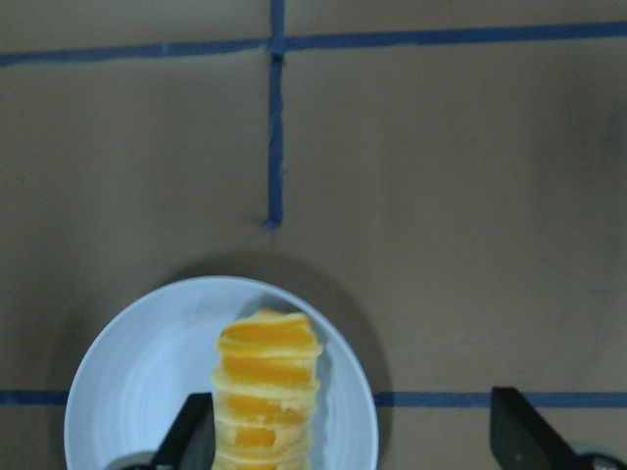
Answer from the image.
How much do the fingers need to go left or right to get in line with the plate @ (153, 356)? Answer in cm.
12.0 centimeters left
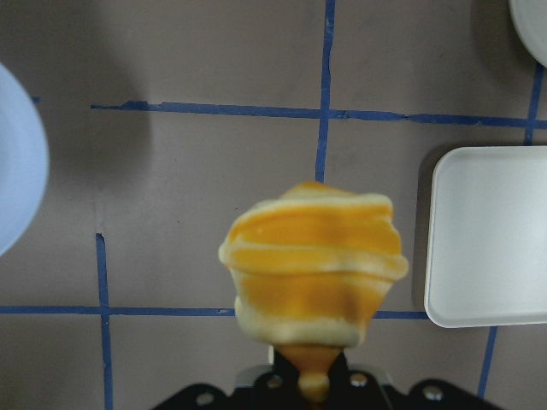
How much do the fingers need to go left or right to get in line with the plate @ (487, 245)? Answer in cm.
23.8 centimeters right
